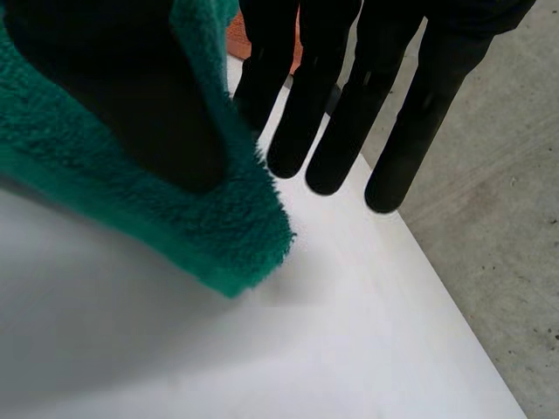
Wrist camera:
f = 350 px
Operator: Tell me which of point column 292, row 368 and point column 453, row 206 sits nearer to the lens.
Robot: point column 292, row 368
Operator: Roughly how far is point column 436, row 68 from point column 453, row 206 in the actual scene? Roughly is fine. Don't use digits.
Robot: seventeen inches
Operator: camera to point column 541, row 34 longer than camera to point column 286, row 387? Yes or no?
Robot: yes
Operator: Given point column 409, row 366 and point column 436, row 68, return the one closer to the camera.
Robot: point column 436, row 68
Operator: Estimate how far from the lens point column 309, row 193 is. Roughly is fine. Don't use digits.
Robot: eleven inches
Operator: How far do you reckon point column 541, row 34 is from point column 309, row 193? Roughly is fine. Don't use digits.
Robot: eighteen inches
Operator: Let me check the distance from point column 409, row 366 to point column 286, row 387. Roughly is fine. Don't use digits.
Robot: five inches
